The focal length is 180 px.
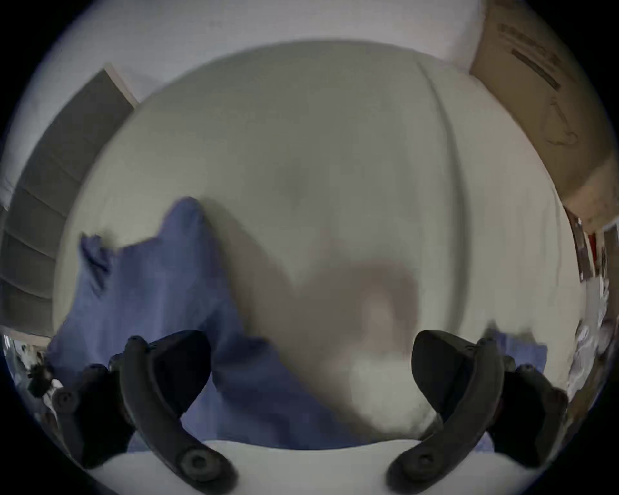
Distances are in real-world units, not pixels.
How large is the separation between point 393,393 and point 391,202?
111 millimetres

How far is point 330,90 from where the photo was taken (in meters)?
0.15

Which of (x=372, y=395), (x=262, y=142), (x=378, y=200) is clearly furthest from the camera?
(x=262, y=142)

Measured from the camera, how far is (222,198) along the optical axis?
115 mm

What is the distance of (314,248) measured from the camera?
0.10 meters

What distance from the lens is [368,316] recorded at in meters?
0.09

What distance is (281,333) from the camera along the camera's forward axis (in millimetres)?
87

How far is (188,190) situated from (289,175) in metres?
0.08

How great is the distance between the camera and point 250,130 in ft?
0.44

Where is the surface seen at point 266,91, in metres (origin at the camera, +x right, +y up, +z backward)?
(-0.050, 0.182, -0.159)

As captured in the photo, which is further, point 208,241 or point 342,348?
point 208,241

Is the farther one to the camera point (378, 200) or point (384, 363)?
point (378, 200)

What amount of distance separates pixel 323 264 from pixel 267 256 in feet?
0.10

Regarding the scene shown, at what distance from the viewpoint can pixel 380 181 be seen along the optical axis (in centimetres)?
10.8

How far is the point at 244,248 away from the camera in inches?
4.00

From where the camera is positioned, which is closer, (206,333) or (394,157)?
(206,333)

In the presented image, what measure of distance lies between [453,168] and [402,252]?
9.5cm

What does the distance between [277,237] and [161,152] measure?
7.48 inches

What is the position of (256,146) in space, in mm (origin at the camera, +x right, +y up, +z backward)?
(-42, 81, -127)

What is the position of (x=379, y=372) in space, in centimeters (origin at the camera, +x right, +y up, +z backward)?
(3.6, -6.4, -7.6)

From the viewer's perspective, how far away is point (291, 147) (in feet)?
0.41

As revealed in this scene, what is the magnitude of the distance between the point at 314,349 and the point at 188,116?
0.949ft

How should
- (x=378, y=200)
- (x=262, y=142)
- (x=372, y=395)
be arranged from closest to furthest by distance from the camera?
1. (x=372, y=395)
2. (x=378, y=200)
3. (x=262, y=142)
